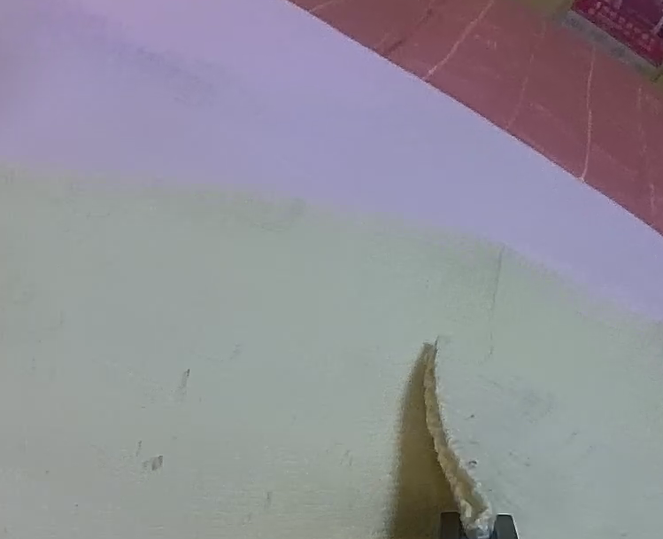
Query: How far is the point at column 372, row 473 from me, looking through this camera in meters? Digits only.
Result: 0.149
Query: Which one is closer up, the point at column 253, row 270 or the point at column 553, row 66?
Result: point at column 253, row 270
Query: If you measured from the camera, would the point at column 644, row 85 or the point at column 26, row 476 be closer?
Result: point at column 26, row 476
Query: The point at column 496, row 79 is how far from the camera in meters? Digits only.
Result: 1.192
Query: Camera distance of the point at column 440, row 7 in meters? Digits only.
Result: 1.420
